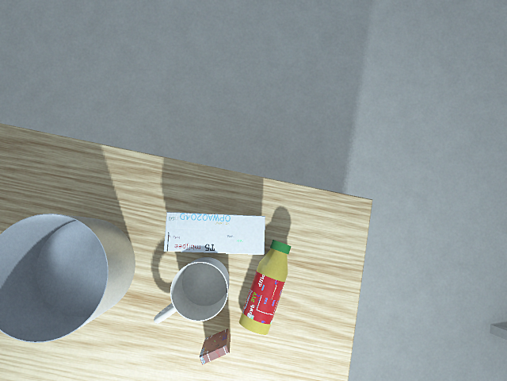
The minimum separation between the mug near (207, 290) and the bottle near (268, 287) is 0.030 meters.
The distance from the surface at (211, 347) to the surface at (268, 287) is 0.108 meters.
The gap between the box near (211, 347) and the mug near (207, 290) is 0.041 meters.
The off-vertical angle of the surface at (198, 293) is 90°.
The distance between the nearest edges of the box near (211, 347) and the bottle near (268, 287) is 0.023 meters.
